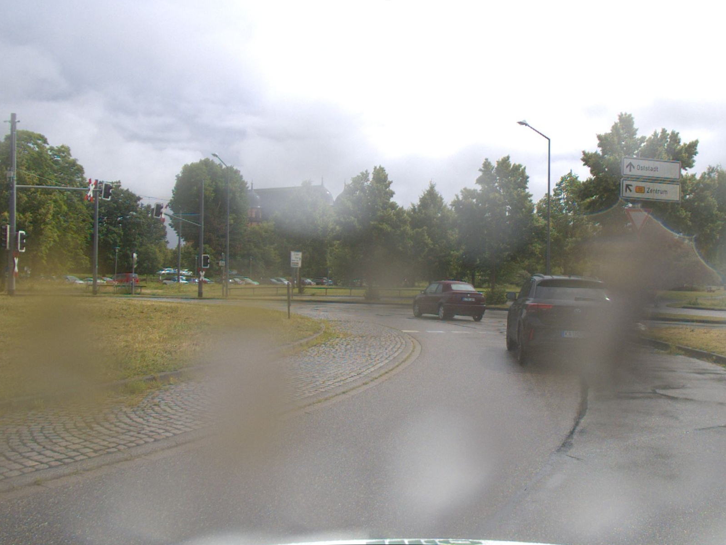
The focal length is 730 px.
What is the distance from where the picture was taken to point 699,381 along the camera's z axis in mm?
10893

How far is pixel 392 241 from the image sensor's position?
5293cm

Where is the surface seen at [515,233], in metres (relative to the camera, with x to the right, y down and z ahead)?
(9.54, -2.32, 45.42)

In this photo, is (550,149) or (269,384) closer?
(269,384)

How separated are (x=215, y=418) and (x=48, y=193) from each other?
192 ft

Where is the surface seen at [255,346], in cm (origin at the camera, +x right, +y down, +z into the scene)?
(-176, 117, 1214)

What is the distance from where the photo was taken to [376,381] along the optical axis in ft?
33.3

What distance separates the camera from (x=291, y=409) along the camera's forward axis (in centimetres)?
787

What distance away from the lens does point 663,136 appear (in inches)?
1503

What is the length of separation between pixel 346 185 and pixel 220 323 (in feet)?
121

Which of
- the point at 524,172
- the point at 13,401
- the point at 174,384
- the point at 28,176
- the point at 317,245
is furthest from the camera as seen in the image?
the point at 317,245

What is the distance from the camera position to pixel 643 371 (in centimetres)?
1200

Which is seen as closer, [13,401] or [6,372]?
[13,401]

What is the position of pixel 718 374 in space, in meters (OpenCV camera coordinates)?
(5.62, 1.54, 11.44)

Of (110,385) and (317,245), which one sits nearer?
(110,385)

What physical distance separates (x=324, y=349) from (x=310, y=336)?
5.13 ft

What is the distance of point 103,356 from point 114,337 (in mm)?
3529

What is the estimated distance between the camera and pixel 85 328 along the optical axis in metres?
14.6

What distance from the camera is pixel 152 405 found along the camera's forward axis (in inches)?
301

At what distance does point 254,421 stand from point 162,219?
46128 mm

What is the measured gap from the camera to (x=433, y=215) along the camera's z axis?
193 ft

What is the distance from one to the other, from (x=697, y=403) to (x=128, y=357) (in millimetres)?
7144

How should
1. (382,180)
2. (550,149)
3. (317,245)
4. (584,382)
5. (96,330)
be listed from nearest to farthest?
(584,382)
(96,330)
(550,149)
(382,180)
(317,245)
